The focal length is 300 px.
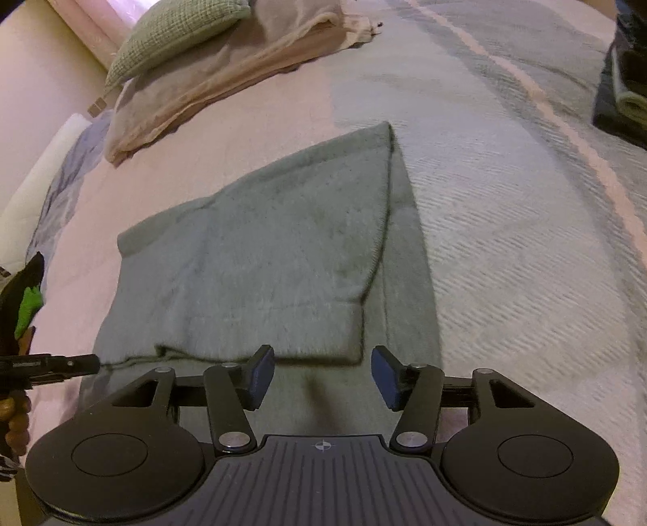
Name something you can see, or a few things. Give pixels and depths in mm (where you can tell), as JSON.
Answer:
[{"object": "beige folded blanket", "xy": [210, 81], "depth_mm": 494}, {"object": "green pillow", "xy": [174, 32]}, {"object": "grey striped blanket", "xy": [526, 202], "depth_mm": 172}]

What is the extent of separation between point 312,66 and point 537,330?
19.98 inches

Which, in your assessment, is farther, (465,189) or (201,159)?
(201,159)

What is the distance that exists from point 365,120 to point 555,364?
28.0 centimetres

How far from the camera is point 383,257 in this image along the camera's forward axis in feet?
0.672

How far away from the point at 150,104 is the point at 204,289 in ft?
1.858

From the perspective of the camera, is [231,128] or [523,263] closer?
[523,263]

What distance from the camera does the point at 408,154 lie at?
23.9 cm

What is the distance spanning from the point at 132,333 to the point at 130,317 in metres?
0.026

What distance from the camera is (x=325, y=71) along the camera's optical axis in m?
0.394

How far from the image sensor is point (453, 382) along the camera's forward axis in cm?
8.4

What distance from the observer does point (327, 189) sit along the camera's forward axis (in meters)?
0.259

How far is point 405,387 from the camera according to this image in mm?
87

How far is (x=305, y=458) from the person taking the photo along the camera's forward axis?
2.10 inches

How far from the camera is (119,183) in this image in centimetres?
56.7

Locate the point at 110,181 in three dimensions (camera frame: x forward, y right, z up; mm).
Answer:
(615, -529, 249)

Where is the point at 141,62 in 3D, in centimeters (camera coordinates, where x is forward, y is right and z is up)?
(46.0, -39.4, 48.4)

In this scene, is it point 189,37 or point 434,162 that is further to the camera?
point 189,37
